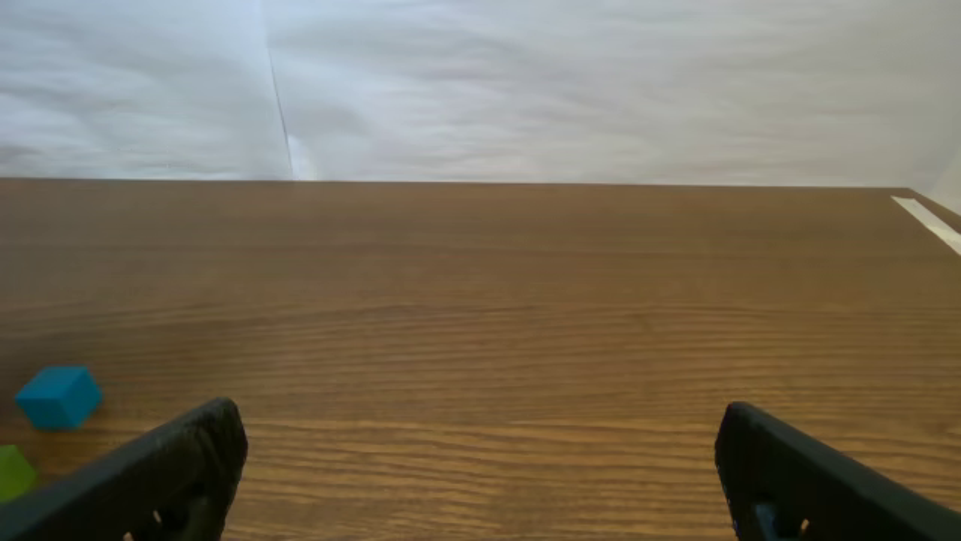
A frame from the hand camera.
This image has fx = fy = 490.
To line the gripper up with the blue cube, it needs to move 25.5 cm to the left.
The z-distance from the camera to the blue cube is 29.3 cm.
